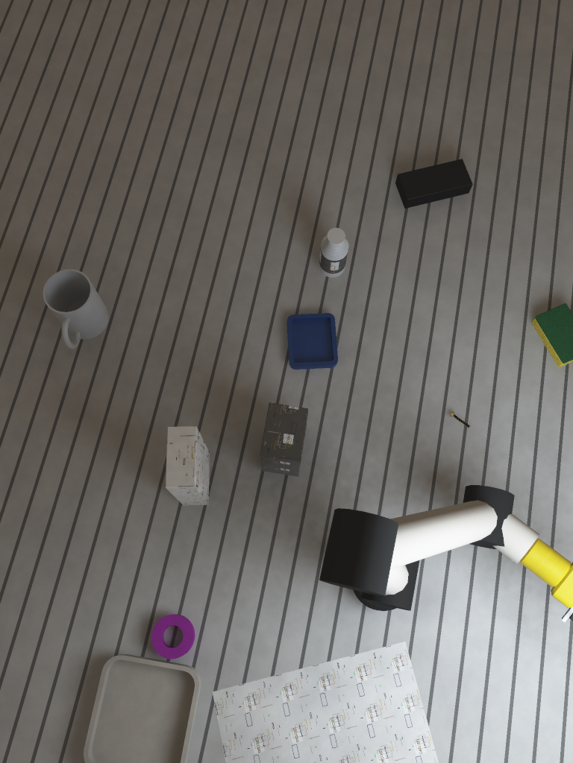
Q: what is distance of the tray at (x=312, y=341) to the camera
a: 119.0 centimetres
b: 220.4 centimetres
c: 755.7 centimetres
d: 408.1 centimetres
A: a
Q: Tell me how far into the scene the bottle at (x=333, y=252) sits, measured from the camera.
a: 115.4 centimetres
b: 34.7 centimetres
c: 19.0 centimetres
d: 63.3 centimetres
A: a
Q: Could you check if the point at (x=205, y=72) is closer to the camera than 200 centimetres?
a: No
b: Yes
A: b
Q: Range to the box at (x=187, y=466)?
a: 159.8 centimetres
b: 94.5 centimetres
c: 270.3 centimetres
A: b
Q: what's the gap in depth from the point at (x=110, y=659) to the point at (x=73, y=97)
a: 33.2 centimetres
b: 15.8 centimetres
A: a
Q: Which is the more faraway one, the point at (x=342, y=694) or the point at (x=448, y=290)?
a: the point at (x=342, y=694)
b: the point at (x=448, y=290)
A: b
